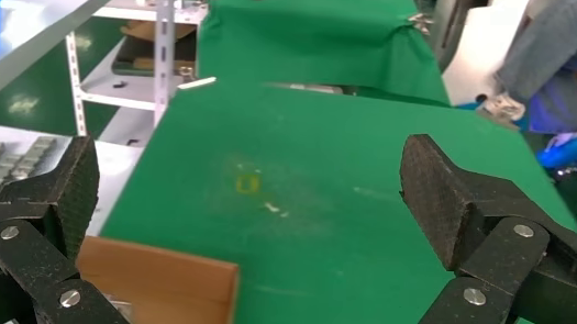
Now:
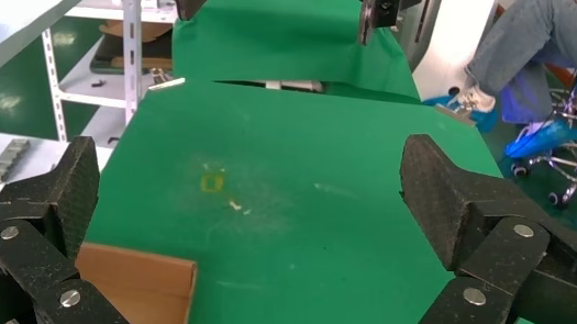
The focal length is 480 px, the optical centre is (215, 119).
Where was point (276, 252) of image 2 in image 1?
[316, 257]
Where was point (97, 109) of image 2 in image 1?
[117, 110]
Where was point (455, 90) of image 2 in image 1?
[482, 97]
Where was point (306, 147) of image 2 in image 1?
[342, 150]
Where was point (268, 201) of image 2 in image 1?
[306, 204]
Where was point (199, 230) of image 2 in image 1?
[235, 232]
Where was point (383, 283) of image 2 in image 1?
[430, 293]
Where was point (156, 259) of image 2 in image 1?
[196, 261]
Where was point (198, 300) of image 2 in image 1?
[237, 305]
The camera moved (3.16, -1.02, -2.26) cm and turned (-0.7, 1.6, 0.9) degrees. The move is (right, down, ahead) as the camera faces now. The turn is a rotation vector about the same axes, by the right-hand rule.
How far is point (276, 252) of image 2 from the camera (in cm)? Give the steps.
Same point in image 1: (316, 257)
Lens distortion: small
With the camera's turn undone = (316, 257) rotated by (0.7, -1.6, -0.9) degrees = (304, 248)
Disparity in x = 304 - 276 = 28 px
Pixels from centre = 304 - 215 = 89 px
Depth = (focal length * move right - pixels from centre * move ahead) / disparity = (480 * 3.16 - 89 * (-2.26)) / 28 = (1516.8 - (-201.14)) / 28 = 1717.94 / 28 = 61.4 cm
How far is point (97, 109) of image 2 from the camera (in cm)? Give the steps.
Same point in image 1: (117, 110)
Lens distortion: small
With the camera's turn undone = (117, 110) rotated by (0.7, -1.6, -0.9) degrees = (103, 106)
Disparity in x = 103 - 97 = 6 px, too small to triangulate
Depth by eye ~ 225.7 cm
